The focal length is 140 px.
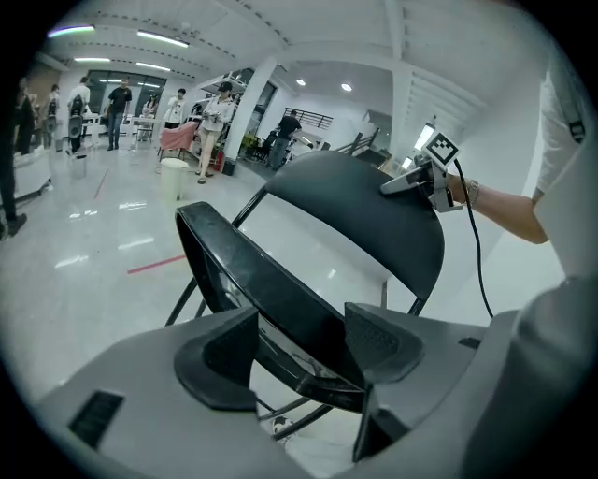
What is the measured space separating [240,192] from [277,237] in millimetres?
1183

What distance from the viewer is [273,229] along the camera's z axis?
5.331 feet

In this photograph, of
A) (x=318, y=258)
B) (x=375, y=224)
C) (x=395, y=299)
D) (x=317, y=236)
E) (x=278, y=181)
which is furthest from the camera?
(x=317, y=236)

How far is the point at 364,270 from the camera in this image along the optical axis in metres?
1.771

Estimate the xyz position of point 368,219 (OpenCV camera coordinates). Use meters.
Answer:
(0.142, -0.038, 0.284)

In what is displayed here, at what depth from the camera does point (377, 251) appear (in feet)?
0.891

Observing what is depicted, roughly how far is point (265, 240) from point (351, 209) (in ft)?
3.902

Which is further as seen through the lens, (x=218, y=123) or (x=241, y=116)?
(x=241, y=116)

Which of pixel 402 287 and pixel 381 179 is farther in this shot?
pixel 402 287

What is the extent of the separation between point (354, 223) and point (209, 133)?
2510mm

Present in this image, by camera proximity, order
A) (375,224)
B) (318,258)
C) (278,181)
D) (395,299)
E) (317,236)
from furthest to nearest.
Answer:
1. (317,236)
2. (318,258)
3. (395,299)
4. (278,181)
5. (375,224)

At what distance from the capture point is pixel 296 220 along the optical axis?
214.2cm

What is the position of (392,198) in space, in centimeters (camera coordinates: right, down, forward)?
(20.2, -8.5, 27.7)

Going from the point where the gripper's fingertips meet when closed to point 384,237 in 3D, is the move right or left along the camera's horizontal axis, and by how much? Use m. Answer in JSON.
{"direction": "right", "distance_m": 0.165}

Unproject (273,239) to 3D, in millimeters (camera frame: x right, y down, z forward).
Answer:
(-298, 29, 1458)

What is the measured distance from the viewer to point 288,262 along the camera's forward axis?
127.5 centimetres

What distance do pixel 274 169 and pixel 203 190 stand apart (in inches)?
97.60

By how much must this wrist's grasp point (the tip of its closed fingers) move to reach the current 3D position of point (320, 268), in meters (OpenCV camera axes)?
(0.176, 0.268, 1.288)

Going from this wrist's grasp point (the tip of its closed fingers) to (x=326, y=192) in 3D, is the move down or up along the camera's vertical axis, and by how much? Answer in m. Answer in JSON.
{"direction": "up", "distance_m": 0.155}

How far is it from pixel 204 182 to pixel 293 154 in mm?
2462

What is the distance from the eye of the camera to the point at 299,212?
2.095 meters

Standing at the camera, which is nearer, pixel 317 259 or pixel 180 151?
pixel 317 259

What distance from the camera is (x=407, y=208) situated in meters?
0.267

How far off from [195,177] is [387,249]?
8.663 ft

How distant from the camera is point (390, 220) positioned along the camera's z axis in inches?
10.75

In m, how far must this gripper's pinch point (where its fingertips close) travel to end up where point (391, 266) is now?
0.236

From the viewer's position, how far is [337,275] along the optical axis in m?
1.440
